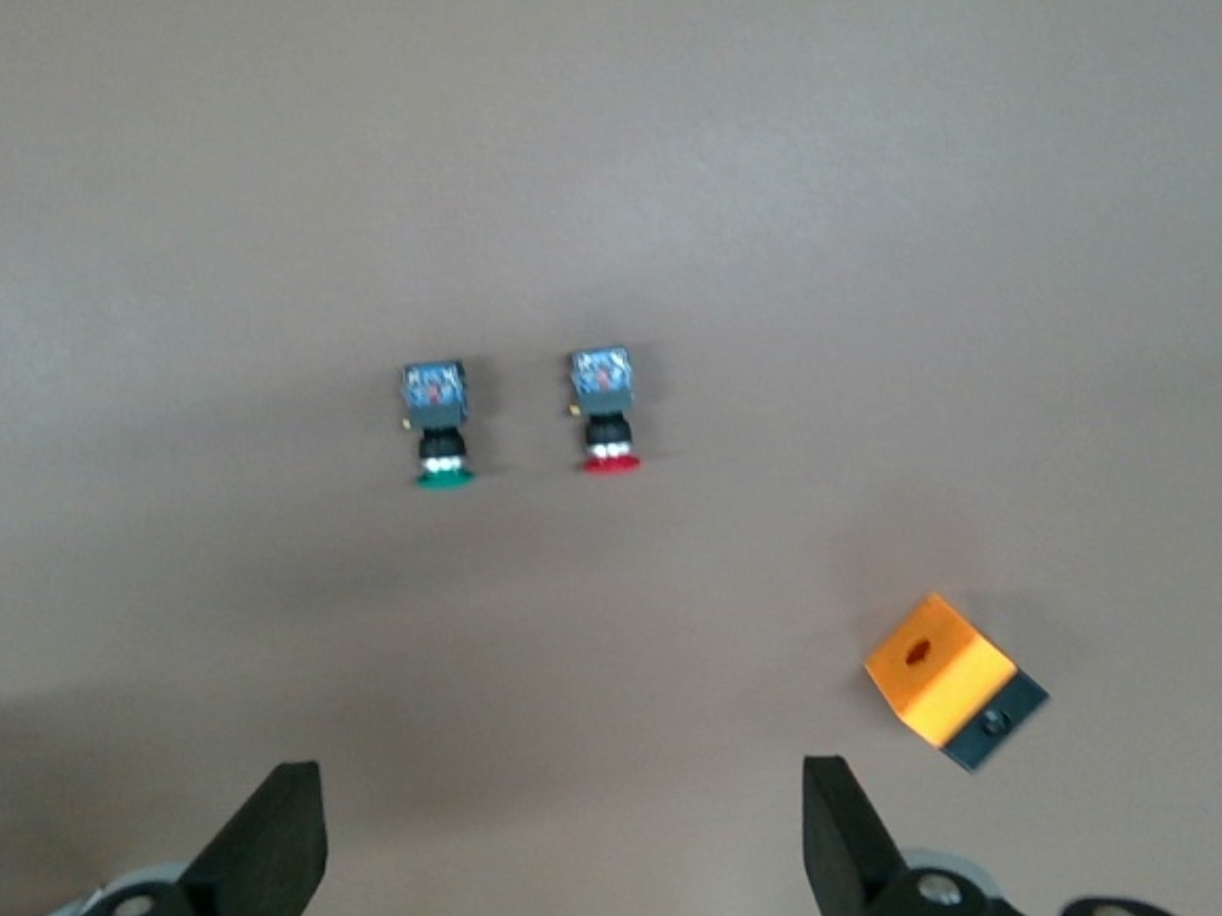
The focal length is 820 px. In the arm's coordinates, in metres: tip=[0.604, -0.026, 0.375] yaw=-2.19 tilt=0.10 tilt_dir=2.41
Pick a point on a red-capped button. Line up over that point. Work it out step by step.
Red-capped button: at (606, 404)
Where the gripper would land: (600, 449)
Offset right in the image: about 0.005 m
Offset up in the image: about 0.028 m
Image right, in the arm's axes = (cos(yaw), sin(yaw)) = (cos(-2.19), sin(-2.19)) = (-0.580, -0.814)
Image up, in the arm's axes = (-sin(yaw), cos(yaw)) = (0.814, -0.580)
Move = offset right * image right + offset up * image up = 0.005 * (-0.580, -0.814) + 0.028 * (0.814, -0.580) = (0.020, -0.020) m
Goal = tip + move = (0.604, -0.026) + (0.020, -0.020) = (0.624, -0.046) m
Distance to move = sqrt(0.020^2 + (-0.020)^2) = 0.028 m
Lined up already (within 0.02 m)? 0.028 >= 0.02, so no
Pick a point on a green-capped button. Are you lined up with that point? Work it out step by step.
Green-capped button: at (437, 416)
Where the gripper would land: (600, 449)
Offset right in the image: about -0.100 m
Offset up in the image: about 0.021 m
Image right, in the arm's axes = (cos(yaw), sin(yaw)) = (cos(-2.19), sin(-2.19)) = (-0.580, -0.814)
Image up, in the arm's axes = (-sin(yaw), cos(yaw)) = (0.814, -0.580)
Move = offset right * image right + offset up * image up = -0.100 * (-0.580, -0.814) + 0.021 * (0.814, -0.580) = (0.075, 0.069) m
Goal = tip + move = (0.604, -0.026) + (0.075, 0.069) = (0.679, 0.043) m
Distance to move = sqrt(0.075^2 + 0.069^2) = 0.102 m
Lined up (within 0.02 m)? 0.102 >= 0.02, so no
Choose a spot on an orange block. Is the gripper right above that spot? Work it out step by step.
Orange block: at (950, 680)
Where the gripper would land: (600, 449)
Offset right in the image: about 0.212 m
Offset up in the image: about -0.137 m
Image right, in the arm's axes = (cos(yaw), sin(yaw)) = (cos(-2.19), sin(-2.19)) = (-0.580, -0.814)
Image up, in the arm's axes = (-sin(yaw), cos(yaw)) = (0.814, -0.580)
Move = offset right * image right + offset up * image up = 0.212 * (-0.580, -0.814) + (-0.137) * (0.814, -0.580) = (-0.234, -0.093) m
Goal = tip + move = (0.604, -0.026) + (-0.234, -0.093) = (0.370, -0.119) m
Distance to move = sqrt((-0.234)^2 + (-0.093)^2) = 0.252 m
Lined up (within 0.02 m)? 0.252 >= 0.02, so no
